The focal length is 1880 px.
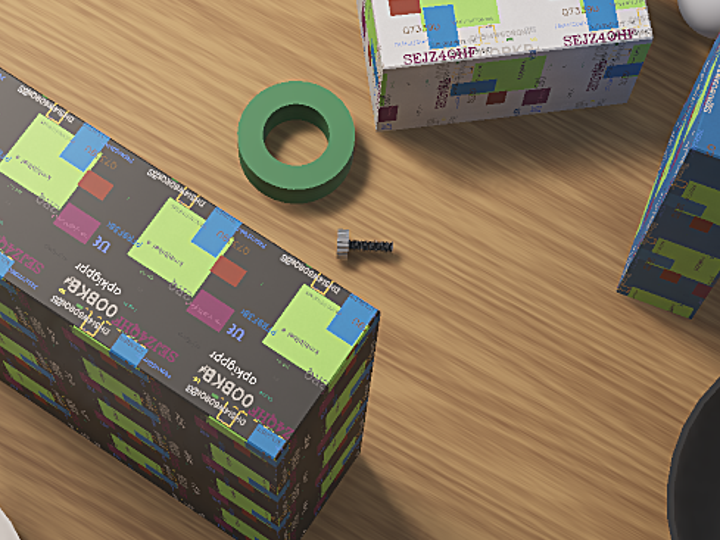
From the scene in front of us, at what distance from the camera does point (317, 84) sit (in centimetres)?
90.8

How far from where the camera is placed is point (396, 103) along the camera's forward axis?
0.892 metres

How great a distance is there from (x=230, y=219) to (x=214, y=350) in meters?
0.049

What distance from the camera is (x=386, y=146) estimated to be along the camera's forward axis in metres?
0.920

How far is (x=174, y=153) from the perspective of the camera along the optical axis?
3.001ft

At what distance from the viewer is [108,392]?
0.729 meters

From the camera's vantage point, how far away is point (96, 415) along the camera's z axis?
0.794 meters

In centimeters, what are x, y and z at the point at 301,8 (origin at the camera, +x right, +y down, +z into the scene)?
(-2.9, -13.1, 94.3)

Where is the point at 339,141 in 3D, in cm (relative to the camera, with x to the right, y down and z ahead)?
(-1.0, -6.1, 89.9)

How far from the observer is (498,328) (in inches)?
35.09

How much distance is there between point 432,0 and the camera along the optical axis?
2.836 feet

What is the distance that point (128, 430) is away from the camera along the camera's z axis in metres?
0.776

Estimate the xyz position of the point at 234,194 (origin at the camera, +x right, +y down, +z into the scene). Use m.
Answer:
(-0.060, -0.036, 0.909)
